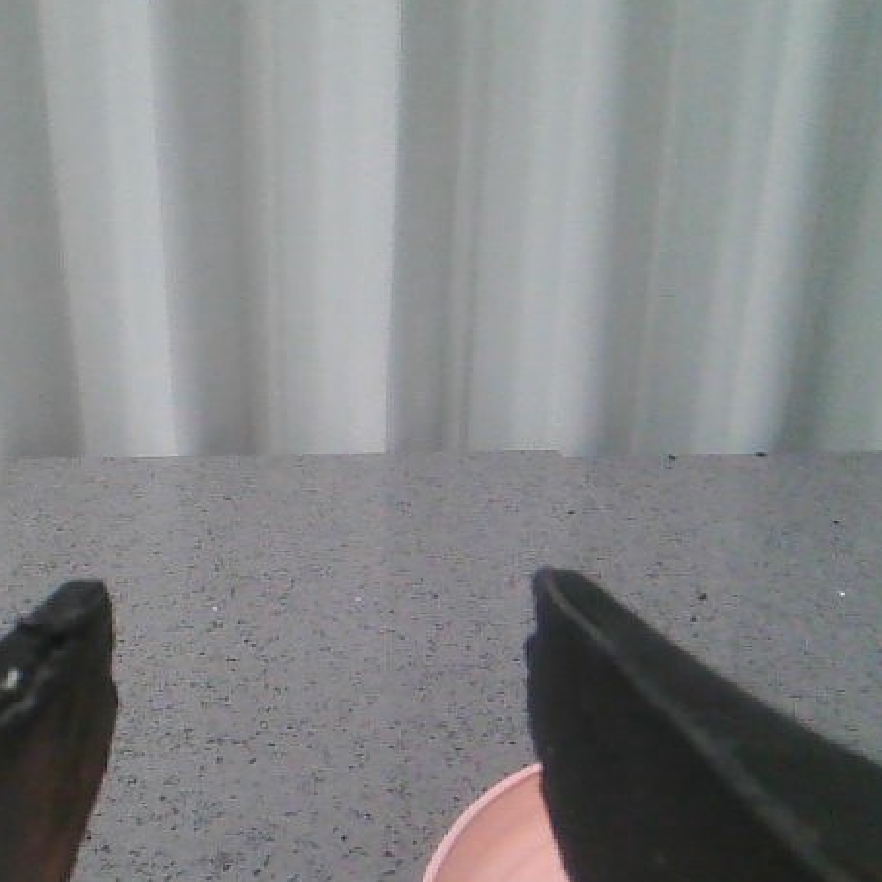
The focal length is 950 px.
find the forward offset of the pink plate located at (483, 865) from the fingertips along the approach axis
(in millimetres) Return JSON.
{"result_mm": 151}
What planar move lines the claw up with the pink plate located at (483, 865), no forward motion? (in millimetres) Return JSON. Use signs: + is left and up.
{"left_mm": -57, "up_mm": -182}
